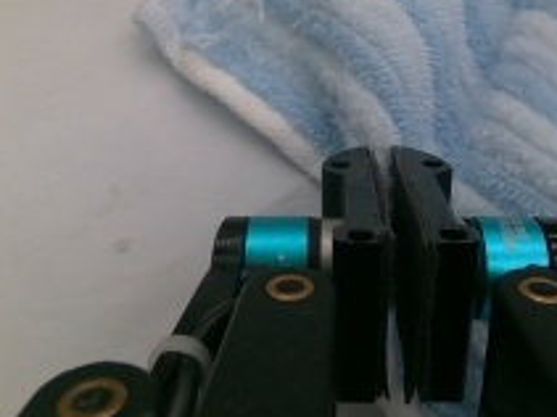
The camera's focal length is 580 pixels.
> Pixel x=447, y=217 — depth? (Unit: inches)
3.1 in
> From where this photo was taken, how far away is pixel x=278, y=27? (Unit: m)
0.116 m
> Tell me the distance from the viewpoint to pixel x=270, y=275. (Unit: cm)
7.3 cm
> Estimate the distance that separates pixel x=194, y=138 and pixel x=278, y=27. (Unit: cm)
3.0 cm
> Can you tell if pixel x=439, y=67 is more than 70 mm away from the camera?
yes
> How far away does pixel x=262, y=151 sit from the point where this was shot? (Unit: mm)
118 mm
